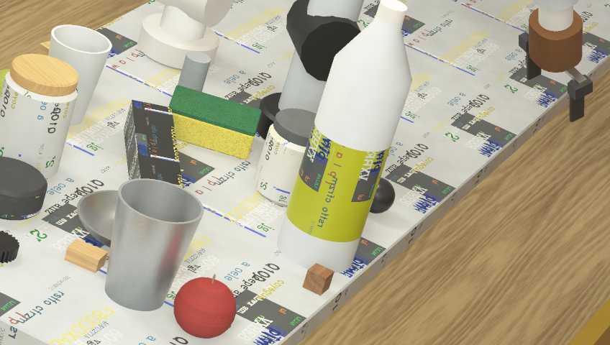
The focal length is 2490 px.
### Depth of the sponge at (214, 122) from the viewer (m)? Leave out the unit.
2.9

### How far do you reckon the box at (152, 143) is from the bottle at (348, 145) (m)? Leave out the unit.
0.3

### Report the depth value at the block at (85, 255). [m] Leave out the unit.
2.6

